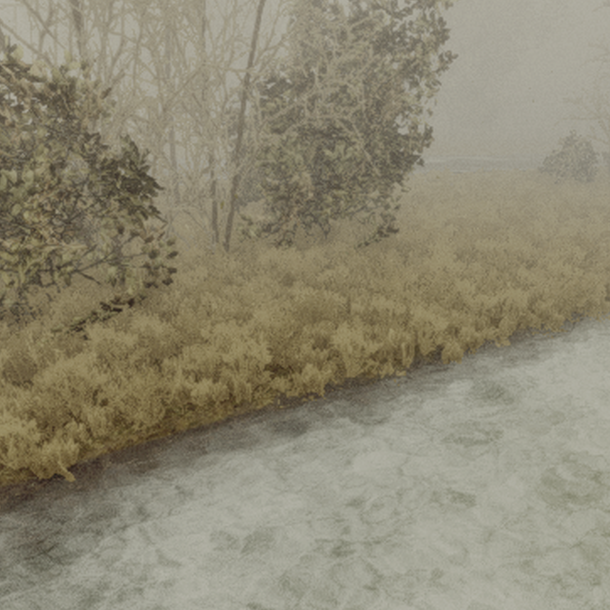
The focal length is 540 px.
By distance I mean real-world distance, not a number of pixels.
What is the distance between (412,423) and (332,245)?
6.14m

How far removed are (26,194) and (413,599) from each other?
6.06 metres

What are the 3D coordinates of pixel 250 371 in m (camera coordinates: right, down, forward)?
(-0.62, 0.82, 6.44)

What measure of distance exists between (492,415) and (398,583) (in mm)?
2812

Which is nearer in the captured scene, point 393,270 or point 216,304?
point 216,304

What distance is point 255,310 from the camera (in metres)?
7.69

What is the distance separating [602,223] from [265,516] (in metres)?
14.1

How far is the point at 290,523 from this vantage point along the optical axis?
4667 mm

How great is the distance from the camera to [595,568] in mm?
4192

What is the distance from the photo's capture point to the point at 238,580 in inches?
162

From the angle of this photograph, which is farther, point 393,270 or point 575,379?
point 393,270

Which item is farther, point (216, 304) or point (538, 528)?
point (216, 304)

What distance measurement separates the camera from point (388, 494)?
5004 millimetres

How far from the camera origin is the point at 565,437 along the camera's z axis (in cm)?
587

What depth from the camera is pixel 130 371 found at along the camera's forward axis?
6880 millimetres

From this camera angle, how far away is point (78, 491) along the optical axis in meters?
4.98

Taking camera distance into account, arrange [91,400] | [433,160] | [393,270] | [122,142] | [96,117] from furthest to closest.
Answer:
[433,160]
[393,270]
[122,142]
[96,117]
[91,400]

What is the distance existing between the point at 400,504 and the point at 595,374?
13.4 ft

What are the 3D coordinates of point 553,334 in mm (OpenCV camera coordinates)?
(4027, 493, 8314)

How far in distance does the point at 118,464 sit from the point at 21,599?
1.51 m

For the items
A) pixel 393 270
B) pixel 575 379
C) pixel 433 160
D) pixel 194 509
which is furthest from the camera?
pixel 433 160

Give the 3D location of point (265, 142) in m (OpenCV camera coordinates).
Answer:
(-0.62, -2.76, 9.96)

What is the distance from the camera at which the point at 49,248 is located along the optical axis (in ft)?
21.7
